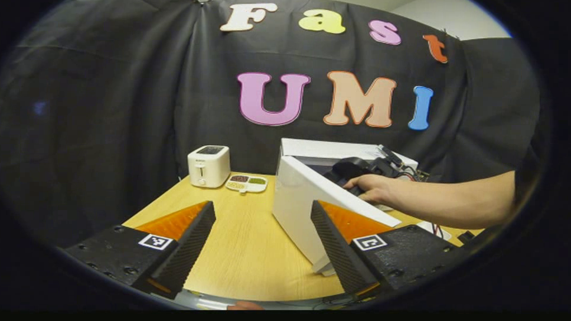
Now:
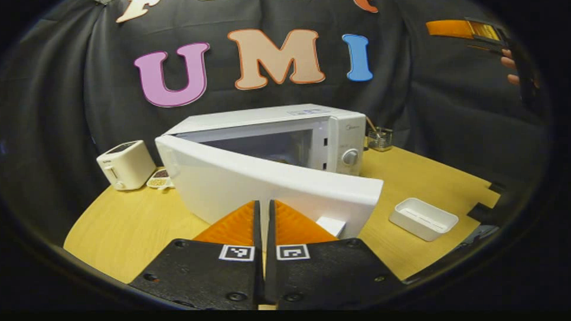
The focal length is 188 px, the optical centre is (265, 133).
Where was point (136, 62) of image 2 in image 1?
[239, 77]
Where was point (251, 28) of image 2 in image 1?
[346, 71]
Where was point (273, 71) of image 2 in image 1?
[354, 112]
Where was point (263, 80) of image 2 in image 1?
[345, 119]
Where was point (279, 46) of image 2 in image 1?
[364, 91]
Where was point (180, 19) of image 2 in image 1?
[286, 45]
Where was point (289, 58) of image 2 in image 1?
[369, 103]
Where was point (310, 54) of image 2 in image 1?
[386, 102]
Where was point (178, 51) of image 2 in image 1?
[282, 77]
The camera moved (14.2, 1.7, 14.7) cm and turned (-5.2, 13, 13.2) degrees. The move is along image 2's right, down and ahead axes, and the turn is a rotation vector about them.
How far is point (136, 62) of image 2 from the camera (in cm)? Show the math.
Match in image 1: (239, 77)
Lens distortion: too large to triangulate
Depth by eye ~ 55.7 cm
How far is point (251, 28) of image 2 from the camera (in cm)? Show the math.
Match in image 1: (346, 71)
Lens distortion: too large to triangulate
Depth by eye ~ 60.0 cm
